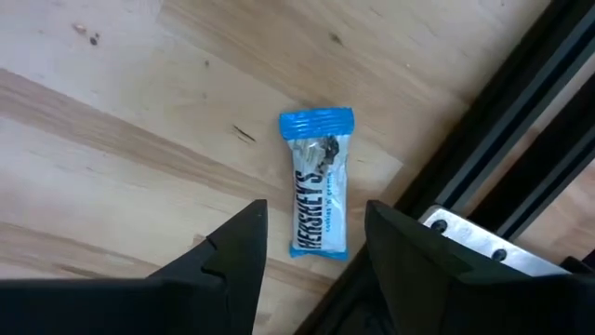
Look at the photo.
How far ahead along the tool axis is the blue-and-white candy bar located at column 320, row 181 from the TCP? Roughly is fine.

37 millimeters.

